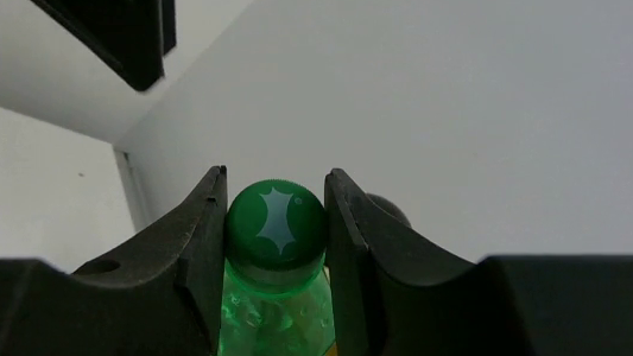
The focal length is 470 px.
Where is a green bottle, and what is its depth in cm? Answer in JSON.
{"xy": [276, 329], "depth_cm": 15.2}
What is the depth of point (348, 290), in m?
0.100
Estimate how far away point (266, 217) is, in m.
0.127
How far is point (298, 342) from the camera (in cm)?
15.4
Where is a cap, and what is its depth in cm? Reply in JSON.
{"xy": [276, 226], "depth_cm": 12.6}
